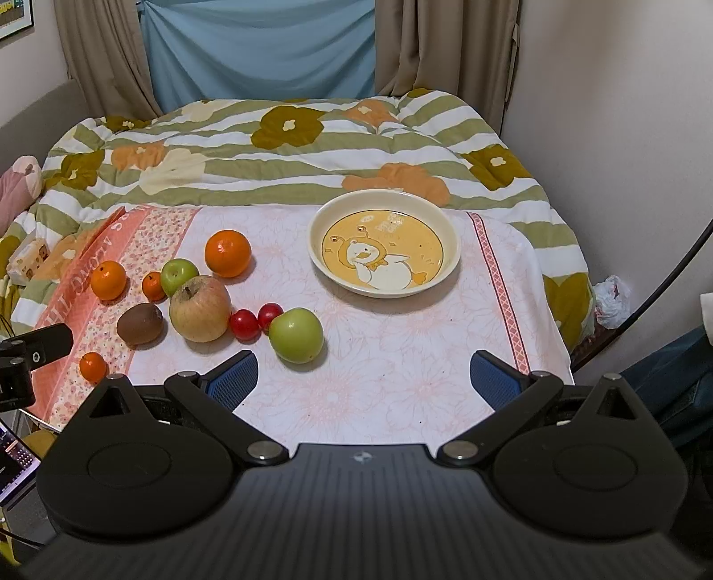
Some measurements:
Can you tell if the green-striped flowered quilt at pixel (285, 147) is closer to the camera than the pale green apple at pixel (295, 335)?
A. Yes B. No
B. No
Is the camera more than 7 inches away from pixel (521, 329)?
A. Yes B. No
A. Yes
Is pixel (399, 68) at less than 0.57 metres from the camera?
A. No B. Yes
A. No
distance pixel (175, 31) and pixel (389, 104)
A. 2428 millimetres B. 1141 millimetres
B. 1141 millimetres
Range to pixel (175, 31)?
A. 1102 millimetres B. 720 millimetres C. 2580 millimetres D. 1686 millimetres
A. 1102 millimetres
